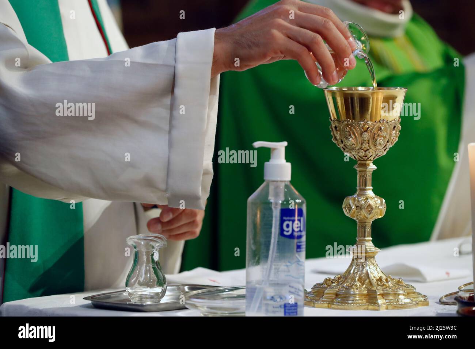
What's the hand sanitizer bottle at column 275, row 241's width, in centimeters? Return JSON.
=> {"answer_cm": 6.3}
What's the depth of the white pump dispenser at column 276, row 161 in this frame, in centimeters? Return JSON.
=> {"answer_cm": 107.4}
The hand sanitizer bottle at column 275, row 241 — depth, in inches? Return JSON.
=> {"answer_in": 42.1}
